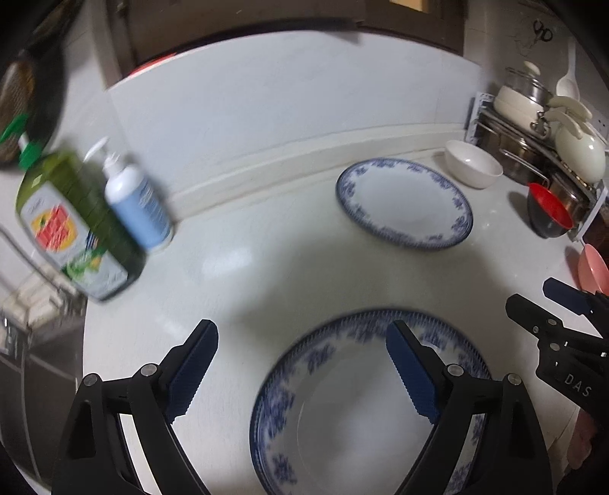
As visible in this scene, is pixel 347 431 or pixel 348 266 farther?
pixel 348 266

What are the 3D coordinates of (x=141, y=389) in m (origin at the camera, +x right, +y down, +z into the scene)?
(-0.053, 0.044, 0.056)

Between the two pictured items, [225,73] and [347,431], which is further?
[225,73]

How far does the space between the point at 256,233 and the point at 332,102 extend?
23.7 cm

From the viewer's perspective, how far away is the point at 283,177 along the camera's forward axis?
362 millimetres

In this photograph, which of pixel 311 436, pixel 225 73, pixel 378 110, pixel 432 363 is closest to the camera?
pixel 432 363

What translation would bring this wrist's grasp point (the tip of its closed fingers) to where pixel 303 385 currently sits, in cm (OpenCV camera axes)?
(0.2, 6.6, 3.7)

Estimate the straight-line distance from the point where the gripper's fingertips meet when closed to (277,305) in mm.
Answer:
110

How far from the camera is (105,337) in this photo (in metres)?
0.22

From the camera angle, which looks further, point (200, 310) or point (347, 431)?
point (200, 310)

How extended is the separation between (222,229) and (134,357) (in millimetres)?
210

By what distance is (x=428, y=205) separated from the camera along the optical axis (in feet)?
1.04

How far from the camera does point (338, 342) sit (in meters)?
0.19

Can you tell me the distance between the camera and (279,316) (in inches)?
9.01

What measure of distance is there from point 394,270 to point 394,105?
0.32 m

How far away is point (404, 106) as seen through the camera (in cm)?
34.9

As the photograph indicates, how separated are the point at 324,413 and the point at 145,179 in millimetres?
314

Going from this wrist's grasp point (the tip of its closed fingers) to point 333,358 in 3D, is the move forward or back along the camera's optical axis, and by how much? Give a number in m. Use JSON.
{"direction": "forward", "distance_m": 0.051}

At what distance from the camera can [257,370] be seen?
0.639 feet

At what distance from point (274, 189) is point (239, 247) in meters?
0.13

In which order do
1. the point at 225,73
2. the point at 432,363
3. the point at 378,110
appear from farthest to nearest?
1. the point at 378,110
2. the point at 225,73
3. the point at 432,363

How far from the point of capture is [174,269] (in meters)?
0.28

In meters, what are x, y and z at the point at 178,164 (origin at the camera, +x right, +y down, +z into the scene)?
(-0.178, -0.136, 0.288)

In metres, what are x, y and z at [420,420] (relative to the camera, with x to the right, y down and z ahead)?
(0.103, 0.140, 0.148)

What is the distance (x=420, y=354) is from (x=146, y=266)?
344mm

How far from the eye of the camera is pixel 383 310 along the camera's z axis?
0.644 feet

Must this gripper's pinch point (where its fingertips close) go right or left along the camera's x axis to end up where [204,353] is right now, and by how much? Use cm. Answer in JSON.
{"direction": "left", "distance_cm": 4.2}
